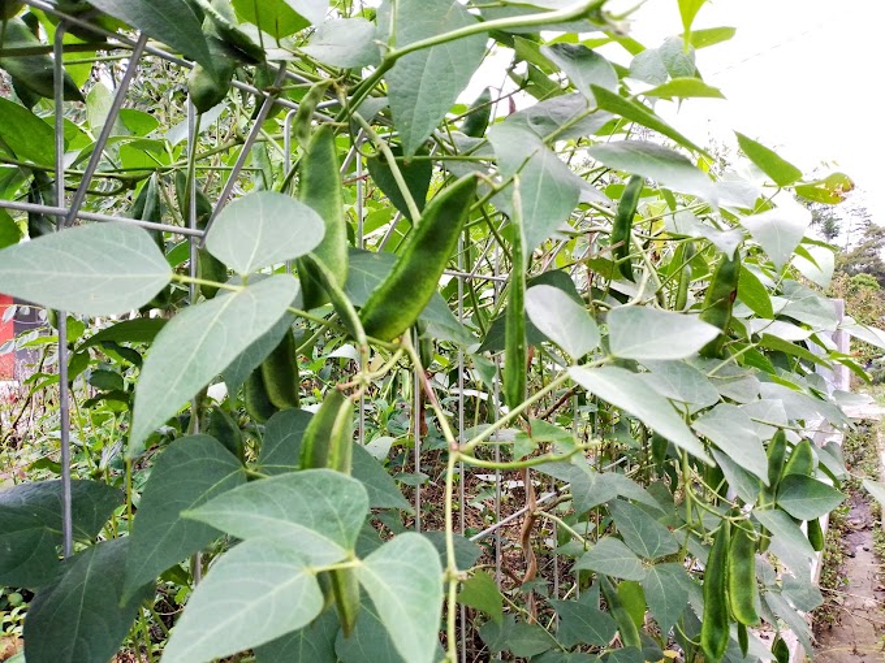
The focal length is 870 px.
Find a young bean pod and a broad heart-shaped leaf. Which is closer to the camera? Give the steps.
Young bean pod: at (328, 211), depth ≈ 48.1 cm
Broad heart-shaped leaf: at (294, 512), depth ≈ 35.3 cm
Depths: 35.3 < 48.1
Answer: broad heart-shaped leaf
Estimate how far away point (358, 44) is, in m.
0.534
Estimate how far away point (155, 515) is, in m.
0.439
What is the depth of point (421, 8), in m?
0.495
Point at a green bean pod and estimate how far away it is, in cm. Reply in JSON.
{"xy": [335, 456], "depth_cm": 38.7}
